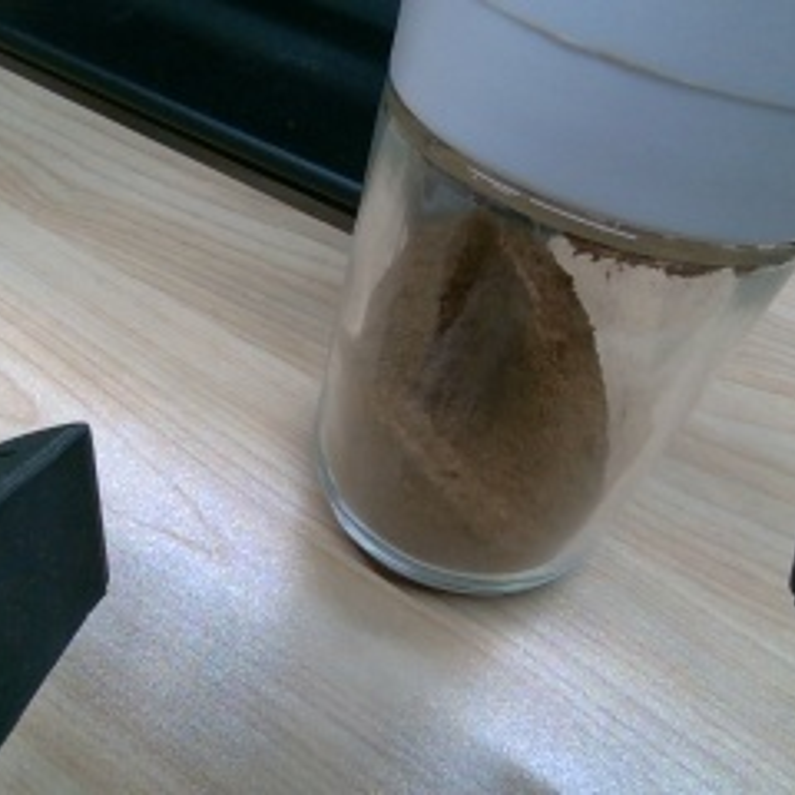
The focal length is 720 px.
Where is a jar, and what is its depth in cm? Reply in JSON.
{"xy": [611, 180], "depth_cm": 7.1}
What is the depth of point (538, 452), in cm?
10.3
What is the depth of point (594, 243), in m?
0.077
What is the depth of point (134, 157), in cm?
21.9
